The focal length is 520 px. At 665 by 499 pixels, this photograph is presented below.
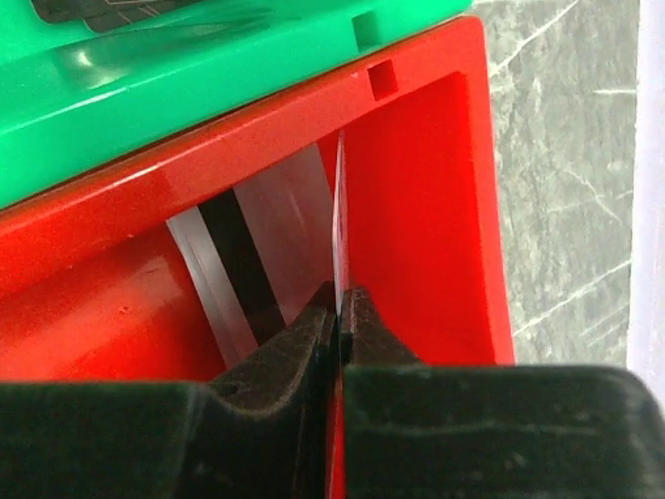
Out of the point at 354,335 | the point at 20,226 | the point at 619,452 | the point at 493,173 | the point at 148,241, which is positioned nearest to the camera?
the point at 619,452

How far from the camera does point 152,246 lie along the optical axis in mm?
162

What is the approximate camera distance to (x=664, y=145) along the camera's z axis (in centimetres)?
37.8

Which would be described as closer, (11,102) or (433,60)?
(11,102)

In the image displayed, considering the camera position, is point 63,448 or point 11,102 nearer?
point 63,448

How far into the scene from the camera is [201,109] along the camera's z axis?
0.275ft

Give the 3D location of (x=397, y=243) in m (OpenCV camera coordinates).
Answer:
(0.022, -0.002, 0.175)

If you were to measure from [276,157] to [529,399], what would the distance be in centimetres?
6.9

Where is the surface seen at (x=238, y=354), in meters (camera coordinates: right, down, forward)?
(-0.034, 0.038, 0.190)

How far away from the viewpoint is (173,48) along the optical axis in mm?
96

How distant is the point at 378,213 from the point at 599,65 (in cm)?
23.1

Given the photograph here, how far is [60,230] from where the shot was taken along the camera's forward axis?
0.074 meters

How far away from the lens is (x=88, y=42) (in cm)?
13.0

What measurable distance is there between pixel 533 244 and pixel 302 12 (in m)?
0.257

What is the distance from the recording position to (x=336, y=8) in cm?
9.9

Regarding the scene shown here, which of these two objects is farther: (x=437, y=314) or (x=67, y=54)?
(x=437, y=314)

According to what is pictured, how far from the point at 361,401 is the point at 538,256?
1.050 feet

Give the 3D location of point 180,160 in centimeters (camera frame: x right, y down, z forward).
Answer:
(-2.4, -1.4, 8.2)

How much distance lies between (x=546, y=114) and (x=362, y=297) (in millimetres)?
217

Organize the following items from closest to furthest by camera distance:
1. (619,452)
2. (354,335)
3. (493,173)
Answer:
1. (619,452)
2. (354,335)
3. (493,173)

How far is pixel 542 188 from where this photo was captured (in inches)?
12.08

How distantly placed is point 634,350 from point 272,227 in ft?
1.485

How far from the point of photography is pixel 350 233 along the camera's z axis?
0.195m
